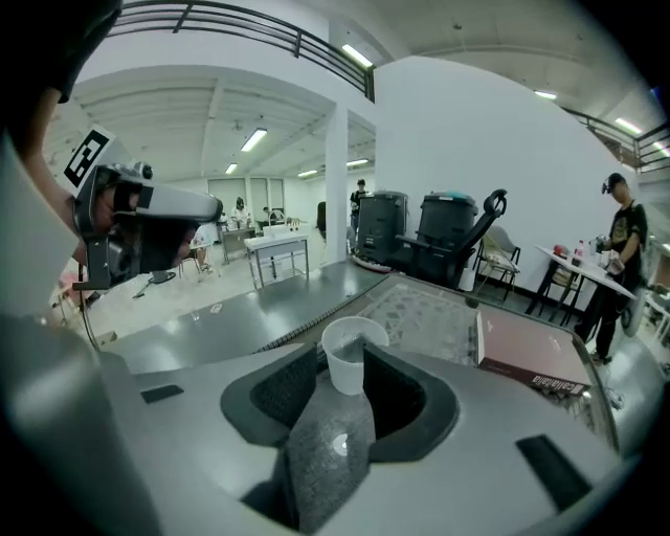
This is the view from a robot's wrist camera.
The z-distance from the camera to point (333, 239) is 2.3 m.
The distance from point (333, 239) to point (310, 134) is 2.3 m.
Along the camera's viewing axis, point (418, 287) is 0.4 m out.
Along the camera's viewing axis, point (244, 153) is 3.4 m out.
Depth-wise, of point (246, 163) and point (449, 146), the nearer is point (449, 146).
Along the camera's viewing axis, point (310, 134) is 2.6 m out.
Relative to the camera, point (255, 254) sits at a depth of 1.6 m.
